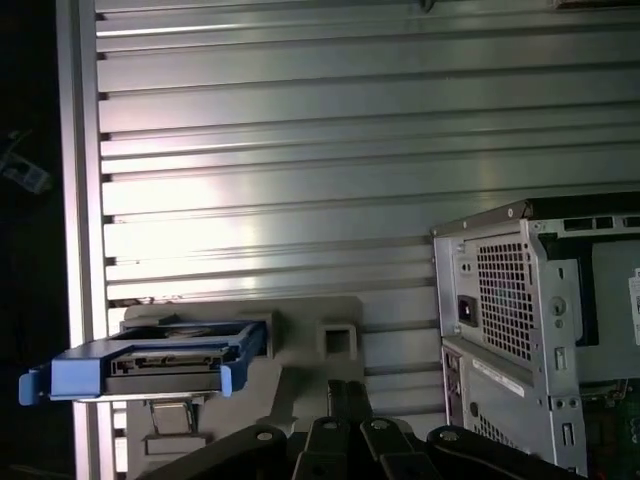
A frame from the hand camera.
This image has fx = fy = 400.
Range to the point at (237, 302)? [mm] 366mm.
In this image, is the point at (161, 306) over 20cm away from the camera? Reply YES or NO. YES.
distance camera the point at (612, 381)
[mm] 218mm or so.
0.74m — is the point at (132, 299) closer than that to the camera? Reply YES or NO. YES.
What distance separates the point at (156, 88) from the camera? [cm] I'd estimate 38.0cm.
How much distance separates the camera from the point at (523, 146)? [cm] Close to 38.5cm.
